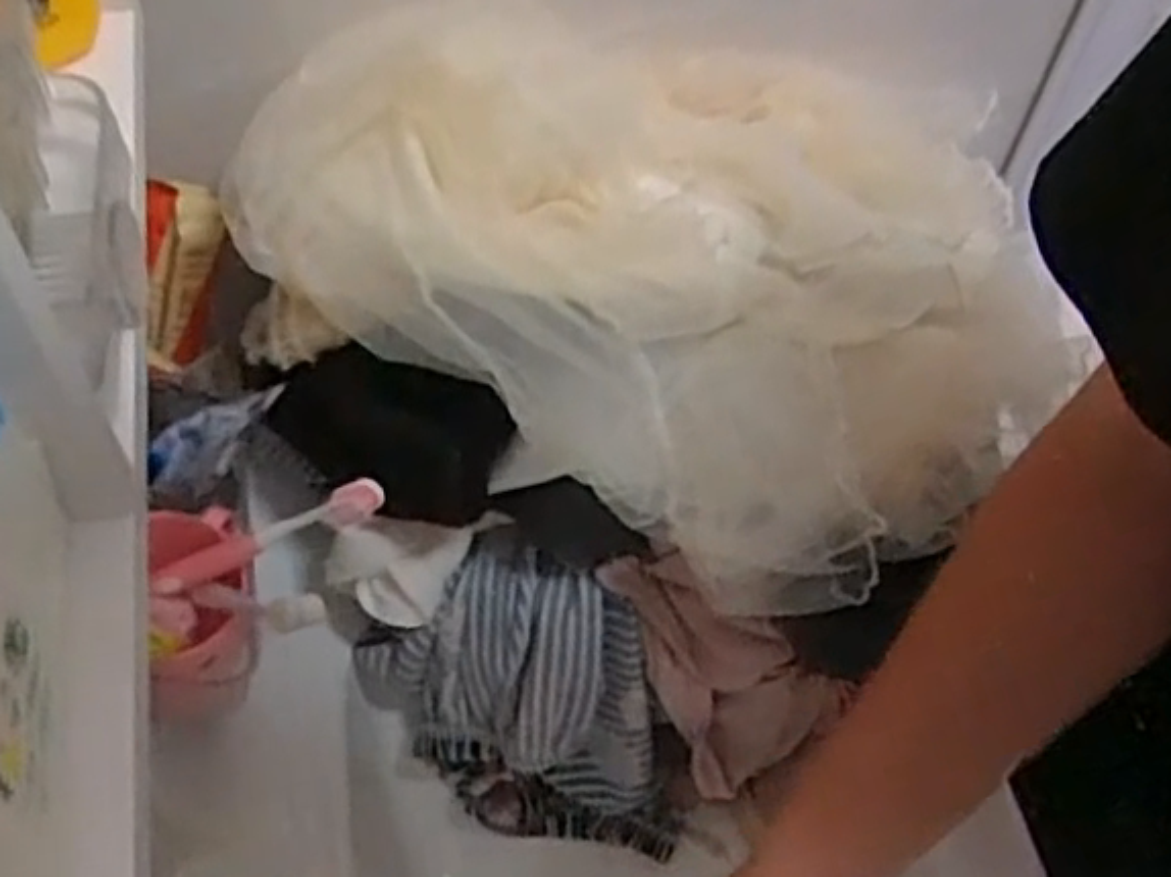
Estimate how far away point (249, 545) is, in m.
0.553
